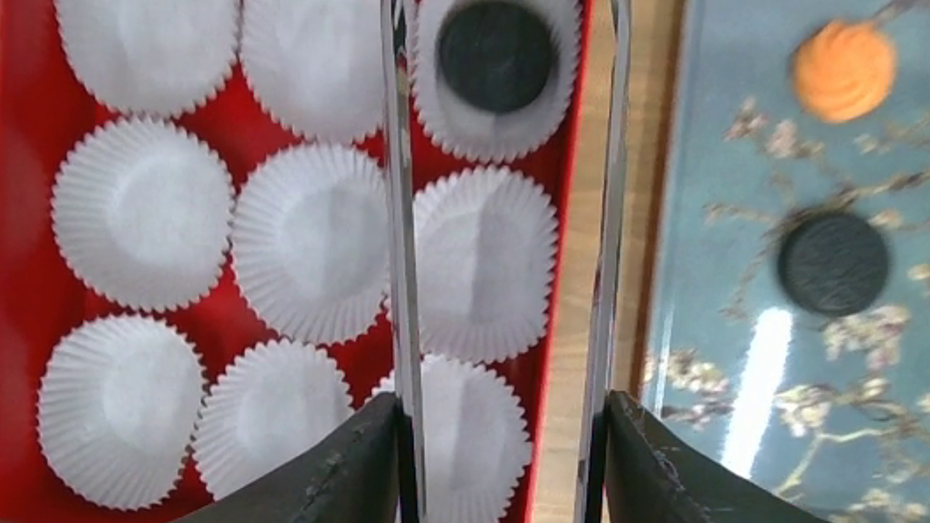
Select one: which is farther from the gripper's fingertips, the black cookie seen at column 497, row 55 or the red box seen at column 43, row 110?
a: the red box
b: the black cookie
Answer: a
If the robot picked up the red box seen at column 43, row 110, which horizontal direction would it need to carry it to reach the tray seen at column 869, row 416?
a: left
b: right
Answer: b
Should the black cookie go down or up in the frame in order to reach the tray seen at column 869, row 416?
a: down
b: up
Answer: a
